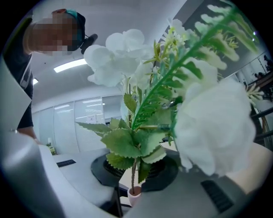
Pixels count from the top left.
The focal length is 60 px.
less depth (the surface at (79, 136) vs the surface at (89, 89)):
The surface at (79, 136).
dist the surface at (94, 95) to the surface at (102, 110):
0.72 m.
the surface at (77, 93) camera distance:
2.01 m.
